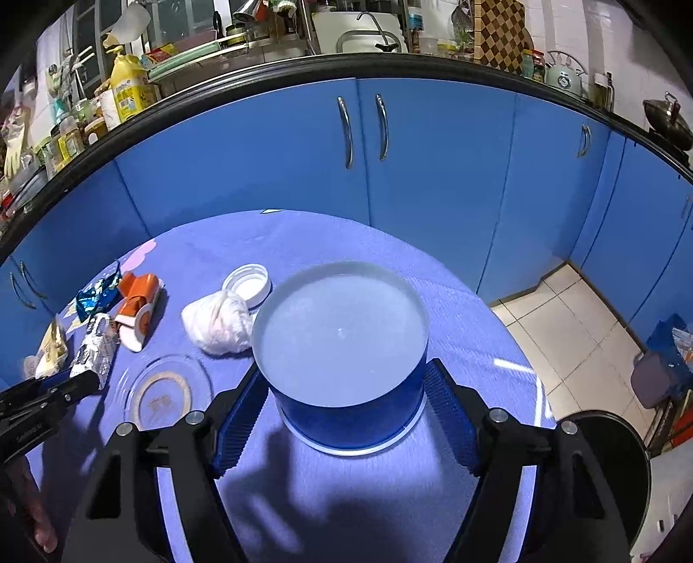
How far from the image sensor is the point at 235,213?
1.020 feet

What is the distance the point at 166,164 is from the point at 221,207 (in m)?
0.112

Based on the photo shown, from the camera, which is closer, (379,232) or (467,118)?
(379,232)

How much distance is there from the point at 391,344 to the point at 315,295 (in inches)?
1.56

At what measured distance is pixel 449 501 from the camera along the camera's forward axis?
0.094 meters

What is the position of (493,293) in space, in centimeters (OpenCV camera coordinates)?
(51.5, -0.2, 83.2)

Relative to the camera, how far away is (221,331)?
15.1cm

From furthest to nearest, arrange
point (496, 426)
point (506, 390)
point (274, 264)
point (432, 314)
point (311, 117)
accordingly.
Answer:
1. point (311, 117)
2. point (274, 264)
3. point (432, 314)
4. point (506, 390)
5. point (496, 426)

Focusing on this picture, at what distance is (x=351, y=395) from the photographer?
0.087 meters

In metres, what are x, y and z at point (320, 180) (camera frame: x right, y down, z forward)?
(-0.040, -0.176, 0.384)

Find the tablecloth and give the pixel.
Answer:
(356, 498)

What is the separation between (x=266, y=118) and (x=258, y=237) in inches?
7.11

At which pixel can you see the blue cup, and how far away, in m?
(347, 367), 0.094 m

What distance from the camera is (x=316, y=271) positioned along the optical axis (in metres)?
0.120

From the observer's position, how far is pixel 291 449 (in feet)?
0.401

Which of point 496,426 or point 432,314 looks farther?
point 432,314

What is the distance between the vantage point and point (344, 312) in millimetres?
109

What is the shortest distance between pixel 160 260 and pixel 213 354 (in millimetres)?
182

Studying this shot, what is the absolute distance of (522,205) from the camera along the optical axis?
22.88 inches
